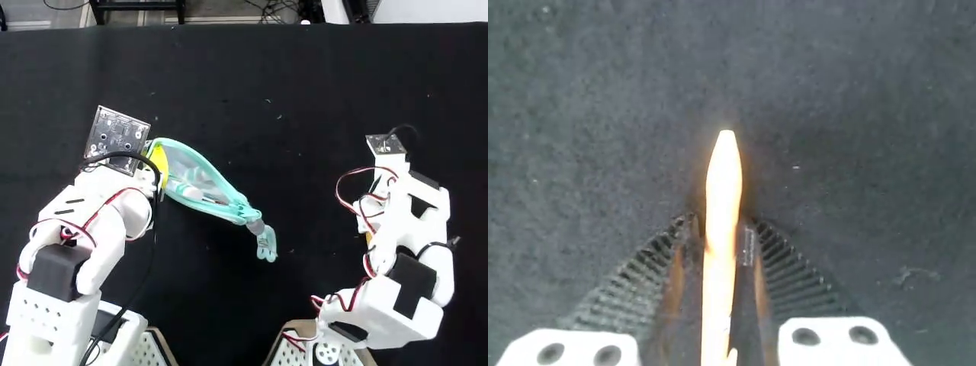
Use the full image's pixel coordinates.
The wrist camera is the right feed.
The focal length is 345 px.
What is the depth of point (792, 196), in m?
0.114
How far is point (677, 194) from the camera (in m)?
0.114
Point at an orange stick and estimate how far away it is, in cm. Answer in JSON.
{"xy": [722, 183], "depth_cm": 10.9}
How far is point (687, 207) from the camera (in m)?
0.116
